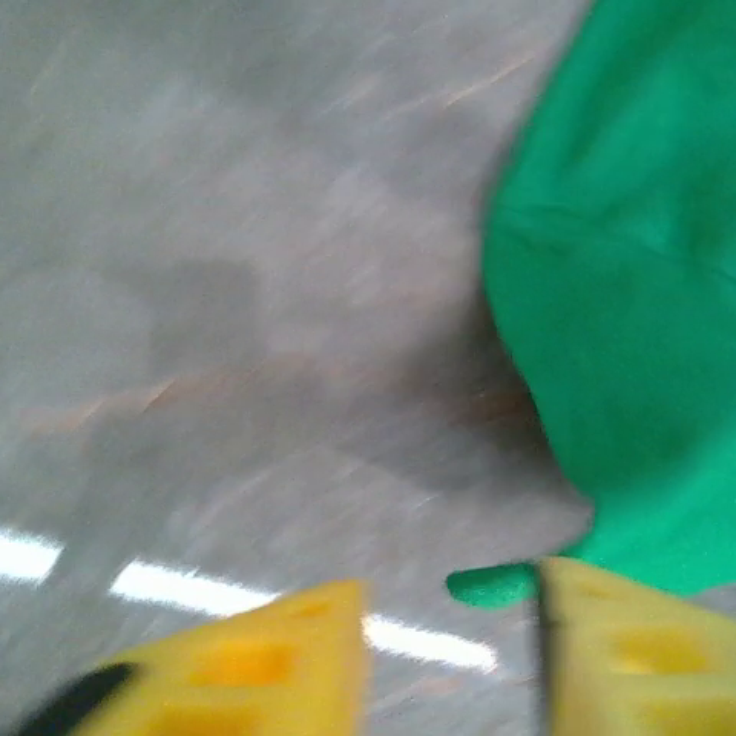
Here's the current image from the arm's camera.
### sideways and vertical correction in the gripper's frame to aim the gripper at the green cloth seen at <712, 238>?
9 cm right; 2 cm up

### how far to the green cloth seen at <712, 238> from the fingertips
17 cm

